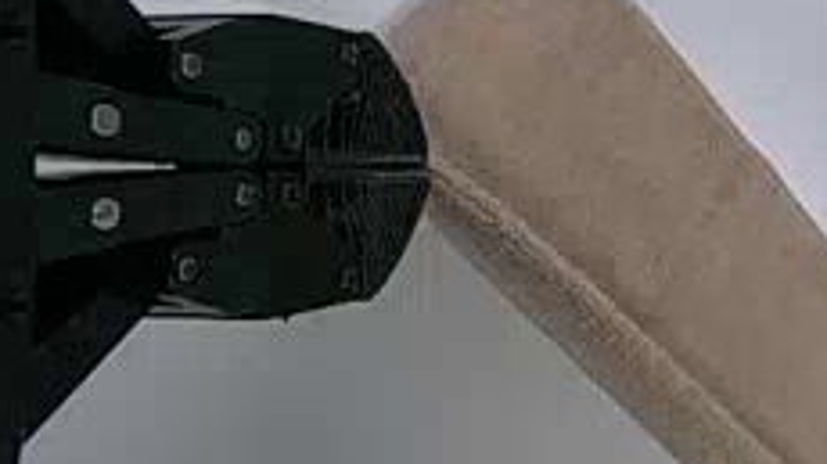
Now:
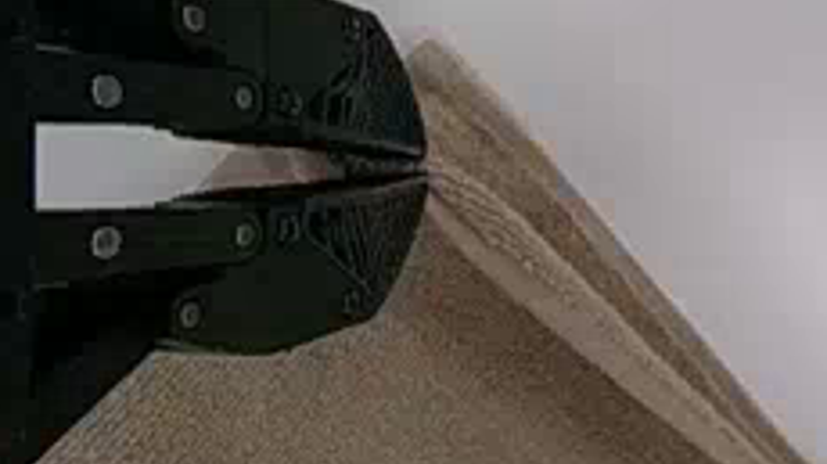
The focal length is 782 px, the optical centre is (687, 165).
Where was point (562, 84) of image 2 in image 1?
out of view
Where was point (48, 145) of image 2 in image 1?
out of view
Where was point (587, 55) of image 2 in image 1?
out of view
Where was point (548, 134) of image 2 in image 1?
out of view
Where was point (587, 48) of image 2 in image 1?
out of view
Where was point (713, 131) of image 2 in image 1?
out of view
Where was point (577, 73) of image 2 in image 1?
out of view
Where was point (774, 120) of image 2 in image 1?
out of view
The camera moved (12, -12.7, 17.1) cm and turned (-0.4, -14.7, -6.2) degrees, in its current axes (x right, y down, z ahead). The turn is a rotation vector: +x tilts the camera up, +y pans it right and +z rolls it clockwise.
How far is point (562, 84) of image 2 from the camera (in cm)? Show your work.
Same point in image 1: out of view, so can't triangulate
Depth by eye ~ 27.2 cm
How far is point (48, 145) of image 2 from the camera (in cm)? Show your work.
Same point in image 1: out of view, so can't triangulate
Depth by eye ~ 20.3 cm
